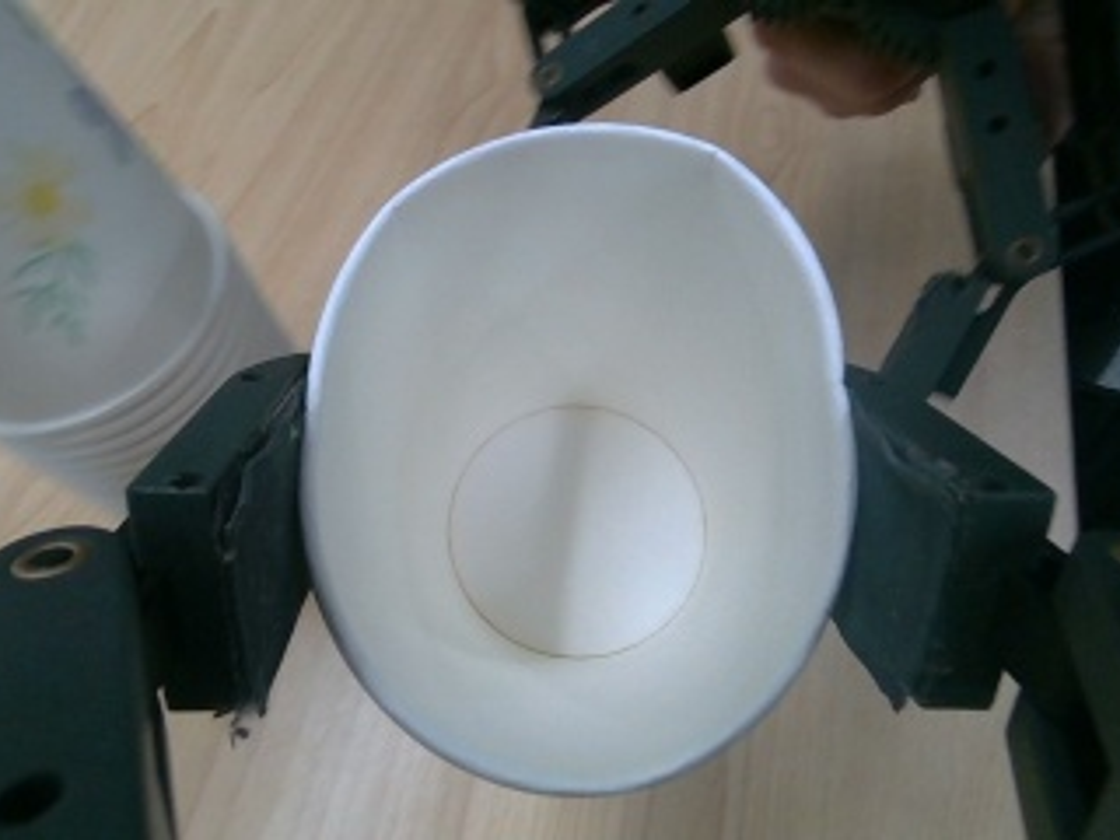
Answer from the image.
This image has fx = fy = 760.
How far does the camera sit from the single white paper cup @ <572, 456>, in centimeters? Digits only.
13.8

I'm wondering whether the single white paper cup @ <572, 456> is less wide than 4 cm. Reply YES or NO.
NO.

